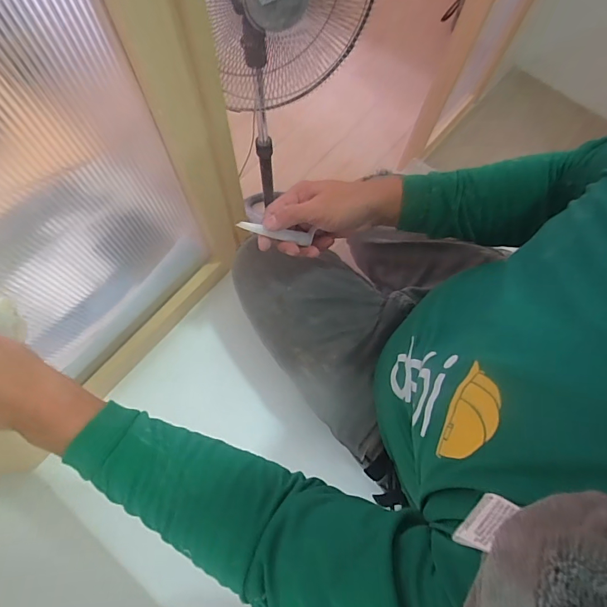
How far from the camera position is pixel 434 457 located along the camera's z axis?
25.3 centimetres

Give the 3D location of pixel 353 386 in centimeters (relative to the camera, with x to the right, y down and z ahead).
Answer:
(6.7, 11.0, 53.4)

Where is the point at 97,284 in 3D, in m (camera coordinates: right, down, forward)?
(-0.353, -0.032, 0.689)

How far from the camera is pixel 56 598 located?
0.47 m

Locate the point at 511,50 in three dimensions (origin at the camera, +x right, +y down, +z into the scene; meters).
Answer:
(0.807, -0.983, 1.564)

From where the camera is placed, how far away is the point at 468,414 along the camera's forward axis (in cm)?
24.4

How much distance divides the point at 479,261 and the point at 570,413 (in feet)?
1.36

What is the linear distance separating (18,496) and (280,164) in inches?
56.42

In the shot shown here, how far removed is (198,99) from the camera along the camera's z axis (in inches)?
15.48

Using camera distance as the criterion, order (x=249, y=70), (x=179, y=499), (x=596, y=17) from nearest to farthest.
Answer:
(x=179, y=499)
(x=249, y=70)
(x=596, y=17)

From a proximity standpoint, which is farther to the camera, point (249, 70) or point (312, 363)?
point (249, 70)

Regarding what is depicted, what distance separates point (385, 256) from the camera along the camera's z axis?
26.40 inches

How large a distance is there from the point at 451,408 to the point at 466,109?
174.6 centimetres

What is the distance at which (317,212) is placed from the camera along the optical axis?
45.2cm

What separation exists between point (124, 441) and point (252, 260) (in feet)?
1.04

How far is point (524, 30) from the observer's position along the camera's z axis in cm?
146.5

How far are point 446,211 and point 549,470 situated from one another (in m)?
0.34

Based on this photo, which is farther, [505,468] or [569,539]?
[505,468]

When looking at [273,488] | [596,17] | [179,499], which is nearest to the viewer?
[179,499]

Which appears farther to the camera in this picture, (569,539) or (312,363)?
(312,363)

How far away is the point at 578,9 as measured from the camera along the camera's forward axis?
4.861 feet

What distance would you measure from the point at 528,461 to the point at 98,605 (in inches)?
22.11

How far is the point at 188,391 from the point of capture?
0.85 meters
